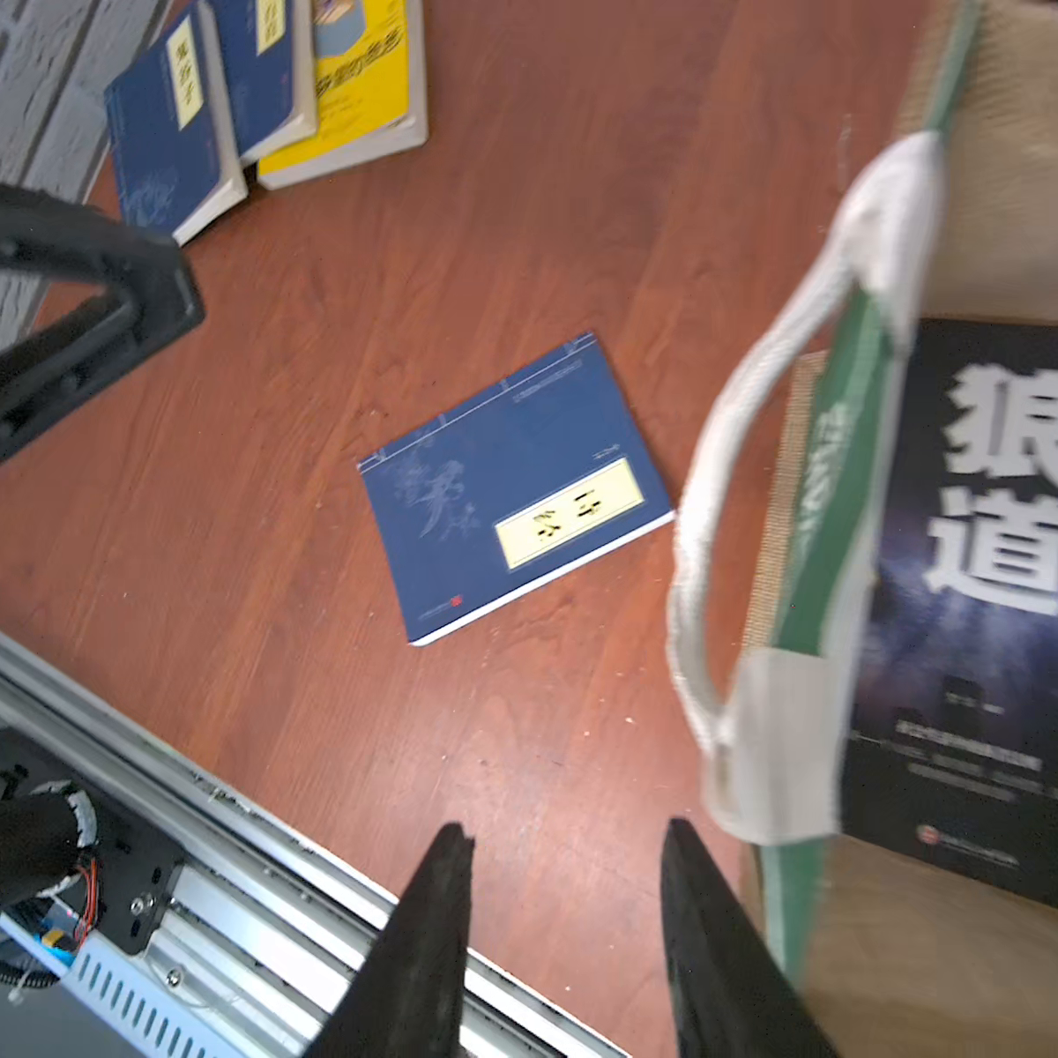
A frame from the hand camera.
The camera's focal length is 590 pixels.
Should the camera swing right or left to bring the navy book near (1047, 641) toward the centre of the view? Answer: Right.
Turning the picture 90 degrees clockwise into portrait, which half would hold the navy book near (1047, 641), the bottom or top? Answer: Bottom.
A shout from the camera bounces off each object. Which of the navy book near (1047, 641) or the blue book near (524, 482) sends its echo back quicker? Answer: The navy book.
